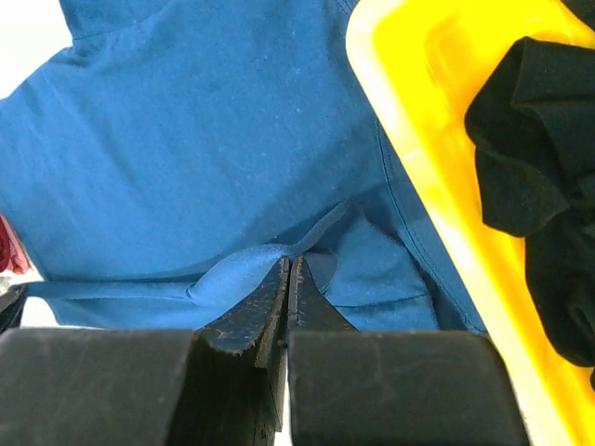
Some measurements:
(1) Please tell me the depth of the spot at (x=331, y=161) as seen from the camera.
1. 4.5 centimetres
2. 24.0 centimetres
3. 7.8 centimetres
4. 13.7 centimetres
Solution: 2.
(2) What's the depth of the spot at (x=404, y=203) in this frame?
1. 22.7 centimetres
2. 32.4 centimetres
3. 46.4 centimetres
Solution: 1.
(3) Which is closest to the camera between the black t-shirt @ (x=539, y=158) and the spot at (x=18, y=32)?
1. the spot at (x=18, y=32)
2. the black t-shirt @ (x=539, y=158)
Solution: 2.
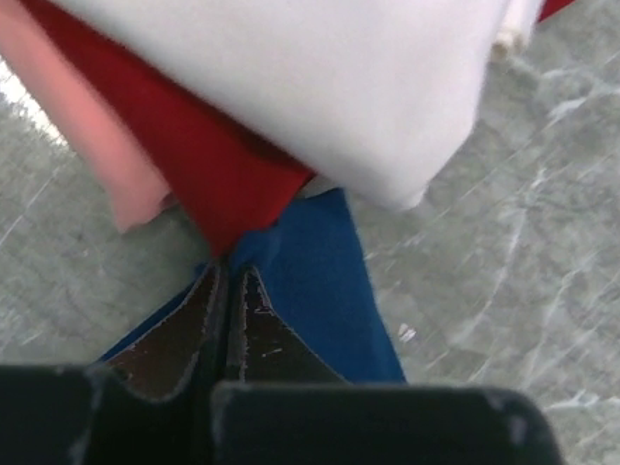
(4) Please tell me the depth of the cream t-shirt @ (x=276, y=13) as seen from the camera.
1. 6.9 centimetres
2. 11.5 centimetres
Solution: 2.
(5) What's the depth of the spot at (x=224, y=342) in this frame?
1. 19.6 centimetres
2. 4.4 centimetres
3. 9.3 centimetres
4. 2.1 centimetres
Solution: 3.
(6) Which is closest to the camera between the spot at (x=345, y=35) and the spot at (x=139, y=323)?
1. the spot at (x=345, y=35)
2. the spot at (x=139, y=323)
Solution: 1.
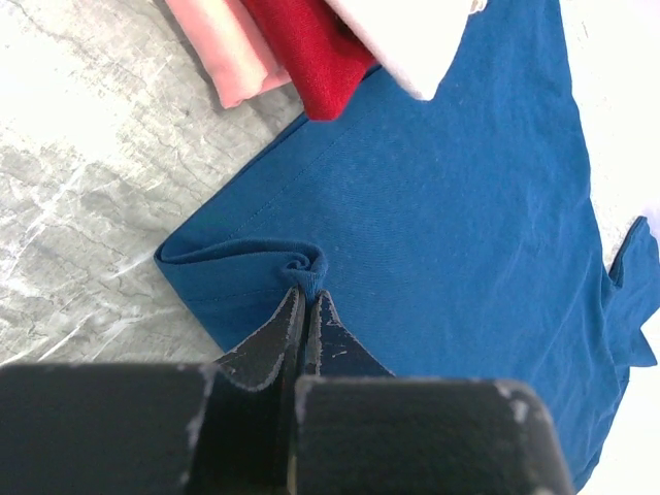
(7) Please tell me the depth of the spot at (x=630, y=300) as seen from the camera.
1. 26.4 centimetres
2. 52.2 centimetres
3. 204.1 centimetres
4. 103.2 centimetres
Solution: 2.
(8) What's the depth of the red shirt @ (x=309, y=52) in this frame?
1. 14.9 centimetres
2. 7.0 centimetres
Solution: 1.
(9) Which is closest to the camera between the spot at (x=599, y=227) and the spot at (x=31, y=231)?
1. the spot at (x=31, y=231)
2. the spot at (x=599, y=227)
Solution: 1.
